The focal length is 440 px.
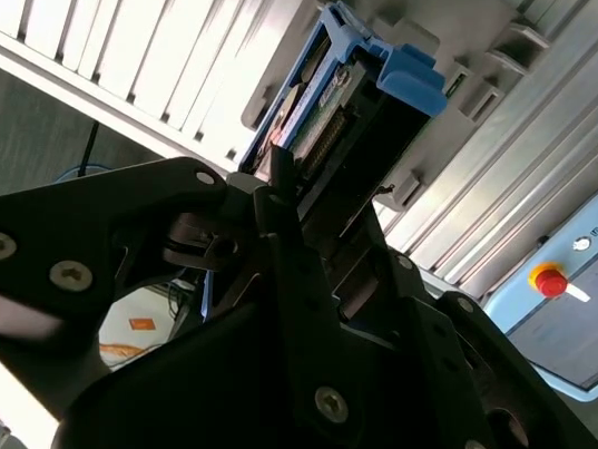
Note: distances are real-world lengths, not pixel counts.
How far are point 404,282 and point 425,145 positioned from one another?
0.361 meters

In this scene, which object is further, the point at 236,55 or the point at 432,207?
the point at 432,207

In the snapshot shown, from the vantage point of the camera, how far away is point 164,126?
18.34 inches

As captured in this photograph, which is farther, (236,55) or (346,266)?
(236,55)

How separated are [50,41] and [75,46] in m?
0.025

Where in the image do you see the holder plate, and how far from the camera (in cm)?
(411, 9), 39.5 cm

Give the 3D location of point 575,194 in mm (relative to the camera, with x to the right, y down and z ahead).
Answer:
(297, -32, 486)

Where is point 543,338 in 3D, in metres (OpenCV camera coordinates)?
(0.296, 0.137, 0.543)

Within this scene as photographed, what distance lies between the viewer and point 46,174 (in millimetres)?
1403

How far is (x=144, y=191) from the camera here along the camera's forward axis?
3.85 inches

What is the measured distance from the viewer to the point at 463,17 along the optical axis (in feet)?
1.302

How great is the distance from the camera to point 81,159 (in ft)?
4.492

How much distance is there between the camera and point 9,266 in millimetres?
66

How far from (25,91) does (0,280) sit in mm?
1482

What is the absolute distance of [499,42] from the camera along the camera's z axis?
0.401m

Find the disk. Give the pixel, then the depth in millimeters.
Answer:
(366,97), 131 millimeters

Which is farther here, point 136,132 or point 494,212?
point 494,212

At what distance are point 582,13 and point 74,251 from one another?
0.475 meters

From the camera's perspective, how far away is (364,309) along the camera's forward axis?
129 mm
